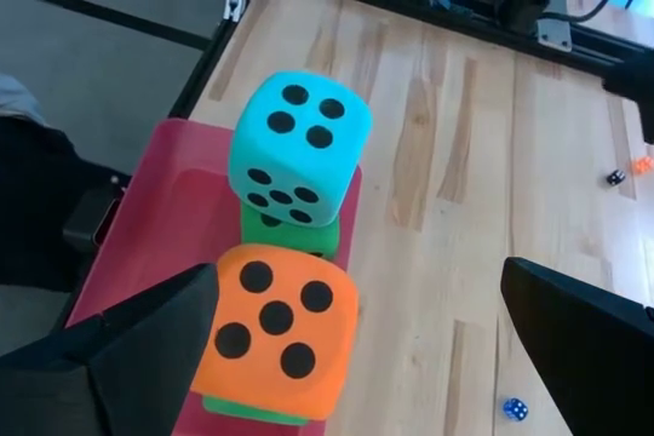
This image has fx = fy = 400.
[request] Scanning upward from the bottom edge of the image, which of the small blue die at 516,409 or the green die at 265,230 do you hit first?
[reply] the small blue die
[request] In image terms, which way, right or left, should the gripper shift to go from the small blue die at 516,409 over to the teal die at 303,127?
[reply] left
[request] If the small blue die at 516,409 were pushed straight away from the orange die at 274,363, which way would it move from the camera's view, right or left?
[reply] right
